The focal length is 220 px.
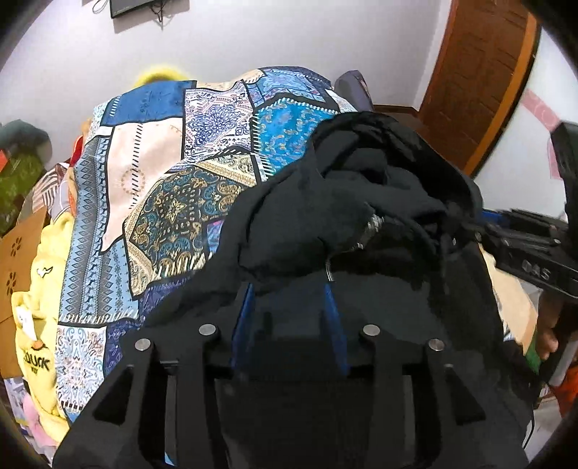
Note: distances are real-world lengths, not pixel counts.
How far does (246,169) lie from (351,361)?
27.6 centimetres

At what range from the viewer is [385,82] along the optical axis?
134.5cm

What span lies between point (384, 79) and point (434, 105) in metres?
0.520

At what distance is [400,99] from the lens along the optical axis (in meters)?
1.528

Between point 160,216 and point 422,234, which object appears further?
point 160,216

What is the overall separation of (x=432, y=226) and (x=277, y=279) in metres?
0.140

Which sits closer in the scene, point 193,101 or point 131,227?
point 131,227

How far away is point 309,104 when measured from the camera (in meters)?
0.431

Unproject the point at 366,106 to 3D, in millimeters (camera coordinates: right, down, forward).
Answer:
(477, -785, 1165)

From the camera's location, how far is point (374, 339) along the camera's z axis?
0.069 metres

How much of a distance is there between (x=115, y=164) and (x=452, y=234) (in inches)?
20.58

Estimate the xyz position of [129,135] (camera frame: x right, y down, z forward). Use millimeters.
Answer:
(-329, -199, 334)

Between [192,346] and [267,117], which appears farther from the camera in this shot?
[267,117]

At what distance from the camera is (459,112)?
1165 millimetres

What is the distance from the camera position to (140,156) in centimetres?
34.4

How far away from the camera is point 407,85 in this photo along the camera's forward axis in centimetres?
139.7

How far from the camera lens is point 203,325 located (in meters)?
0.075
